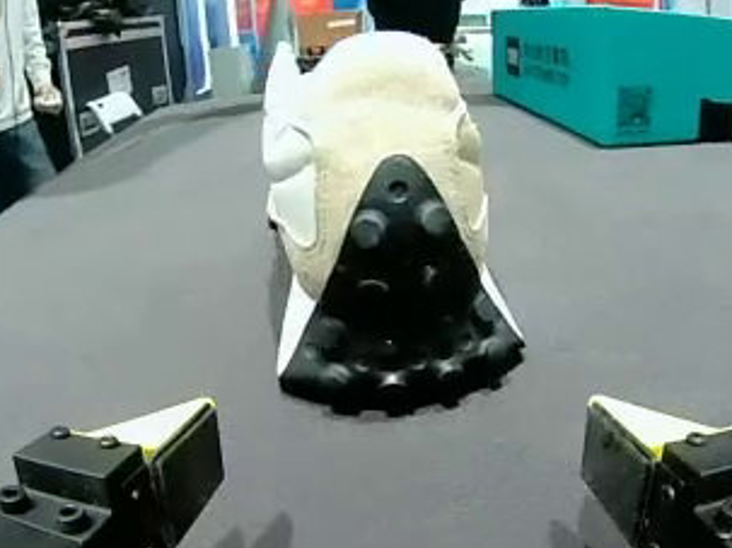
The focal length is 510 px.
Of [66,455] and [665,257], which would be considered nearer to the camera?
[66,455]

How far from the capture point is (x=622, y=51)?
0.405m

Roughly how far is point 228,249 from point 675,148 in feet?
1.415

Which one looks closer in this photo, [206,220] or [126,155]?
[206,220]

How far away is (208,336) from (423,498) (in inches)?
5.08

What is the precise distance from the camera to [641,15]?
388 mm

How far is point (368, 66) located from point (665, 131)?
17.07 inches

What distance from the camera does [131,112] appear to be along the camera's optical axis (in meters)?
2.181

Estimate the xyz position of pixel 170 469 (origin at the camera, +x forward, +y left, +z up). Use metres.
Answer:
(0.092, 0.039, -0.040)

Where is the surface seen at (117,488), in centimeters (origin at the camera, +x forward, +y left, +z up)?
(7.3, 4.1, -3.6)

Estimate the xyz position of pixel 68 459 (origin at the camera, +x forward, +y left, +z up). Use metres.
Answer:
(0.072, 0.050, -0.032)

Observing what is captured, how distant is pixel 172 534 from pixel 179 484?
0.037 feet

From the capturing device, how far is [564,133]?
50.9 cm

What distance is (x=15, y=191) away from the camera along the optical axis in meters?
1.254

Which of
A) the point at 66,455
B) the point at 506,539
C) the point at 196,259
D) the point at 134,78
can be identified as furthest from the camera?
the point at 134,78

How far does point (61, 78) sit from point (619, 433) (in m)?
2.223

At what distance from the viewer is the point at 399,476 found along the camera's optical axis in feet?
0.490

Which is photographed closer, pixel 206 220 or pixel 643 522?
pixel 643 522

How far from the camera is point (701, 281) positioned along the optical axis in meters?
0.223

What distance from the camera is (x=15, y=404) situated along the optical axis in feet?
0.598

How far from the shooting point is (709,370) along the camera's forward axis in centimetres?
16.6

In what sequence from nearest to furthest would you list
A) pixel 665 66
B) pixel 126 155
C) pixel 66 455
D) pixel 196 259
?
1. pixel 66 455
2. pixel 196 259
3. pixel 665 66
4. pixel 126 155

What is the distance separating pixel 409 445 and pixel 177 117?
0.830 m
